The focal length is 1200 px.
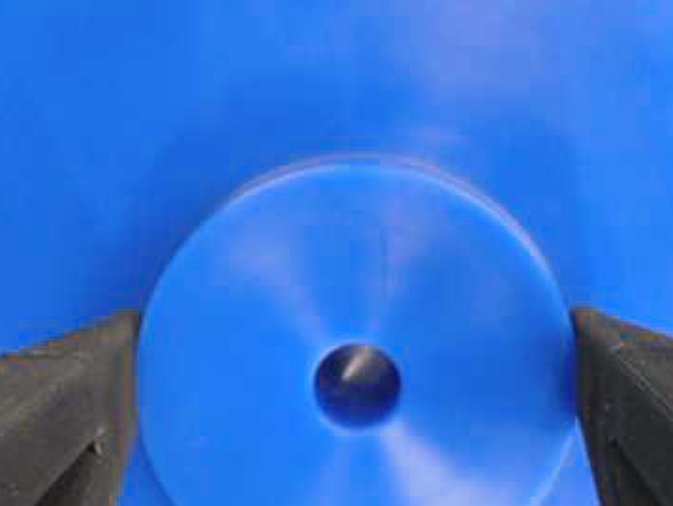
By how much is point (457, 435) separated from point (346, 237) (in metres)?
0.032

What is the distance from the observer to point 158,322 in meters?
0.163

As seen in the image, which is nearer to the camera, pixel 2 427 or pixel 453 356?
pixel 2 427

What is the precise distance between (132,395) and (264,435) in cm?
1.9

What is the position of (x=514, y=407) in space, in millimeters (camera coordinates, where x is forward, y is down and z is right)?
(162, 21, 24)

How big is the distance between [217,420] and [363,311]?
2.6 cm

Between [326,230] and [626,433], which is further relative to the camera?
[326,230]

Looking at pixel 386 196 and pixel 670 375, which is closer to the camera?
pixel 670 375

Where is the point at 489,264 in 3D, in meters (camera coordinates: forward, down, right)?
(0.158, 0.001, 0.020)

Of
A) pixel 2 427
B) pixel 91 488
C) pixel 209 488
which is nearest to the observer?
pixel 2 427

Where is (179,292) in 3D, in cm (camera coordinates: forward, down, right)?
(16.2, 0.5, -2.1)

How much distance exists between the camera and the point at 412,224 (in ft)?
0.521

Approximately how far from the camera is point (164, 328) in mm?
163

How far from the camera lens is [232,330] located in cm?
16.3

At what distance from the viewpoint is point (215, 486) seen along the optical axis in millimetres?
168

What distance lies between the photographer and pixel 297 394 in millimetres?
165

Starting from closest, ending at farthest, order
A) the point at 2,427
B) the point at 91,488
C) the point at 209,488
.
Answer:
1. the point at 2,427
2. the point at 91,488
3. the point at 209,488

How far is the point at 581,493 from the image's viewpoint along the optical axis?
0.183 metres

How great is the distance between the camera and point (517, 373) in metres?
0.161

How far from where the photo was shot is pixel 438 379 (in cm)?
16.3

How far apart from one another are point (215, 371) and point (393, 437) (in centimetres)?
2.6

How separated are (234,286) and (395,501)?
0.038m
